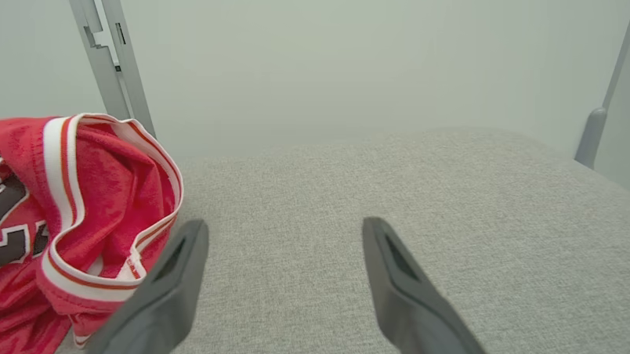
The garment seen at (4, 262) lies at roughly 7.8 inches from the camera.
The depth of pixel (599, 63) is 34.2 inches.
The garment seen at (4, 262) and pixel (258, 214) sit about 7.4 inches from each other.
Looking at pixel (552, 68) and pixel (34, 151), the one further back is pixel (552, 68).
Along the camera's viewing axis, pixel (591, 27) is 32.5 inches out.
